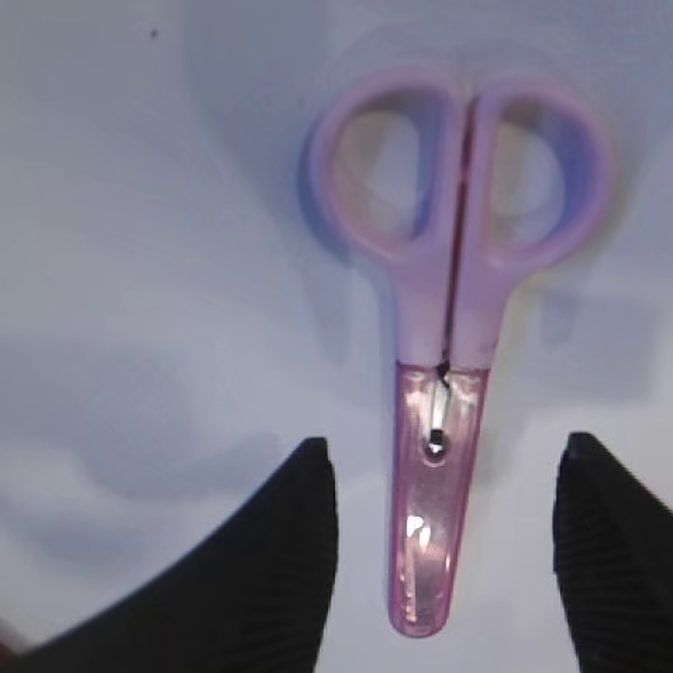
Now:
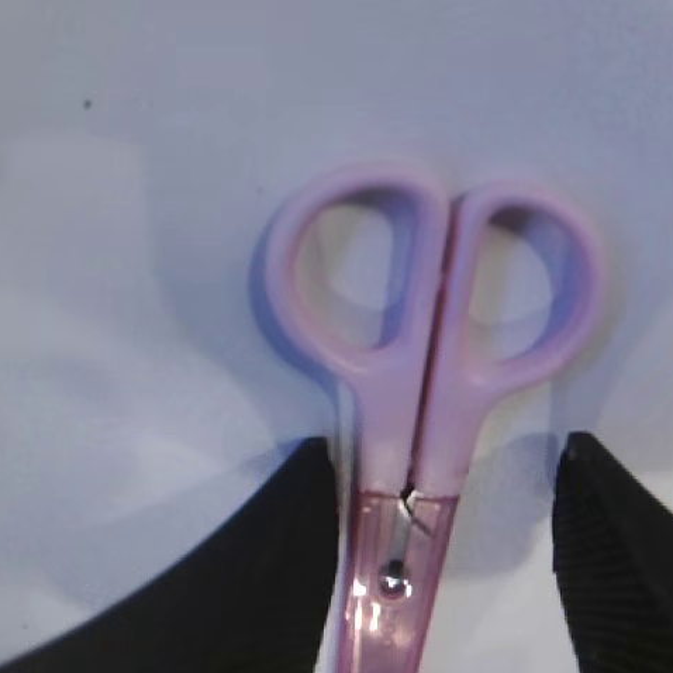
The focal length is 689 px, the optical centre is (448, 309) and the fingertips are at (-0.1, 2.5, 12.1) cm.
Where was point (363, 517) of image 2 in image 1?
[406, 390]
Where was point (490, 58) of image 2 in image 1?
out of view
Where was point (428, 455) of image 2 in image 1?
[460, 333]
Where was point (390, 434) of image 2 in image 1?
[425, 315]
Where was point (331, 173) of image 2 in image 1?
[362, 79]
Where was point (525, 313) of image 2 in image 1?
[541, 203]
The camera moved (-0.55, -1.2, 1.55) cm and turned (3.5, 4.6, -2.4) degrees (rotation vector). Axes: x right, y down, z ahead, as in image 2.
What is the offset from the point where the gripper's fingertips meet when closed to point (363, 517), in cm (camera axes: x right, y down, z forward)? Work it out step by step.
Same point in image 1: (406, 390)
Lens distortion: small
With the camera's turn undone = (406, 390) rotated by (-3.5, -4.6, 2.4) degrees = (345, 431)
Parallax in y = 431 − 517 = -86 px
Pixels from centre = 431 − 309 = 122 px
Depth = (focal length × move down − pixels from centre × move ahead) ÷ parallax = (689 × (-1.2) − 122 × 1.55) ÷ (-86) = (-826.8 − 189.1) ÷ (-86) = -1015.9 ÷ (-86) = 11.8 cm
Right of the camera = (x − centre x) × depth ÷ focal length = (363 − 448) × 11.8 ÷ 689 = -1.5 cm
Down from the camera = (y − centre y) × depth ÷ focal length = (517 − 309) × 11.8 ÷ 689 = 3.6 cm
Offset = (right, down, depth) − fingertips = (-1.5, 3.6, 11.8) − (-0.1, 2.5, 12.1) = (-1.4, 1.1, -0.3) cm
Is that point where the fingertips would close? yes
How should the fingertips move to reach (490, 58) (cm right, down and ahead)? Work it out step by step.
Same point in image 1: out of view, so can't triangulate
Estimated depth ≈ 10.3 cm
Right of the camera = (x − centre x) × depth ÷ focal length = (490 − 448) × 10.3 ÷ 689 = 0.6 cm
Down from the camera = (y − centre y) × depth ÷ focal length = (58 − 309) × 10.3 ÷ 689 = -3.8 cm
Offset = (right, down, depth) − fingertips = (0.6, -3.8, 10.3) − (-0.1, 2.5, 12.1) = (0.7, -6.3, -1.8) cm
Is that point where the fingertips would close? no
